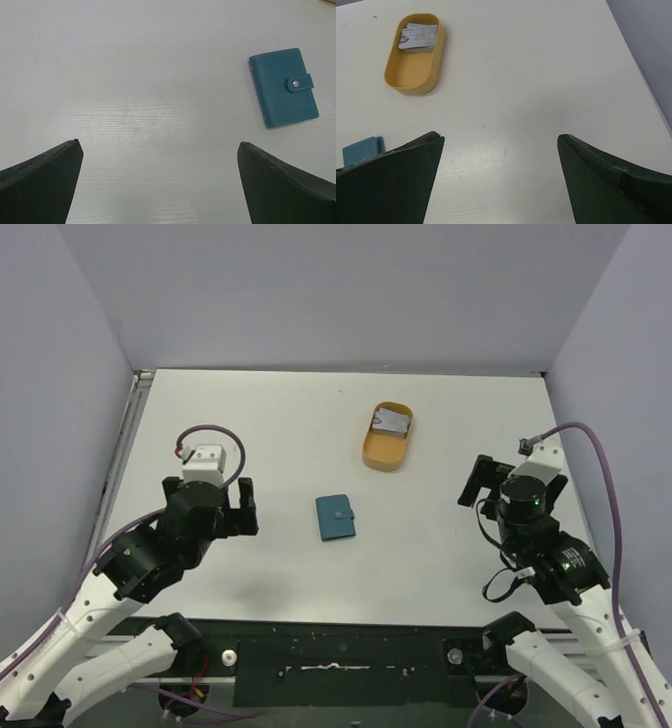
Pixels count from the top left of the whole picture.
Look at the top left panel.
**Question:** if the hand moves 15 inches straight ahead, does it still fall short of the card holder seen at x=282, y=88
Yes or no?
**Answer:** no

**Question:** Left of the end effector or right of it, where's the card holder seen at x=282, y=88?
**Answer:** right

